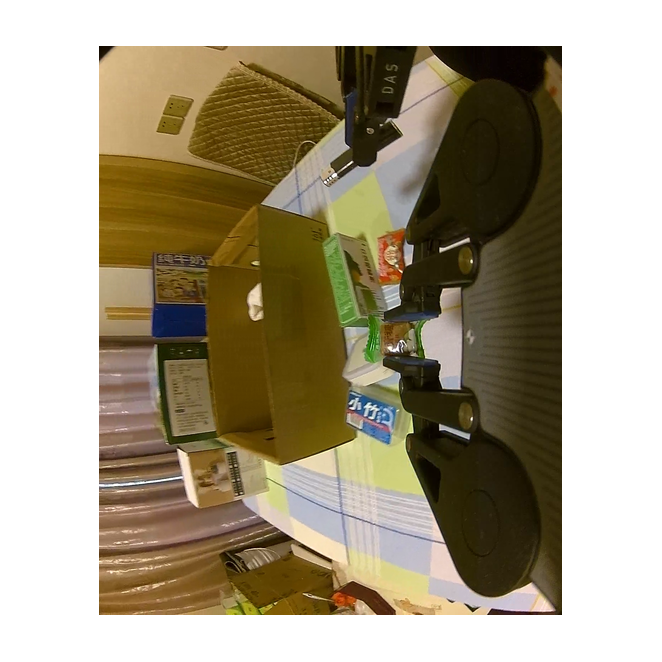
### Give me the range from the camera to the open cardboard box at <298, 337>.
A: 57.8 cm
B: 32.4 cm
B

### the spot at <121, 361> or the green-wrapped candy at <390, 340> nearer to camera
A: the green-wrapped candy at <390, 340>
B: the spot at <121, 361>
A

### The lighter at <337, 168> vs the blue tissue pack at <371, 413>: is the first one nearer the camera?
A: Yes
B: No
A

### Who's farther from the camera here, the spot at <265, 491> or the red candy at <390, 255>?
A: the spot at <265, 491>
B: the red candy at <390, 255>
A

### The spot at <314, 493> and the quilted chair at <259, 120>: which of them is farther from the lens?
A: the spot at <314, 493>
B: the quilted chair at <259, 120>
B

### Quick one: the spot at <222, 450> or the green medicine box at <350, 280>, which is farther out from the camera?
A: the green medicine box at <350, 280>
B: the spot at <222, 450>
B

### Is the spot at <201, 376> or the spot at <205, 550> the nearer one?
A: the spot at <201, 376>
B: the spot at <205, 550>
A

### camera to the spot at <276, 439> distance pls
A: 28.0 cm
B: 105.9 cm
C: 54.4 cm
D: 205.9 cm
A

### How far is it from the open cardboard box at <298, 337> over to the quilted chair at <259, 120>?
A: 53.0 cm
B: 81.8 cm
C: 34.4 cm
B

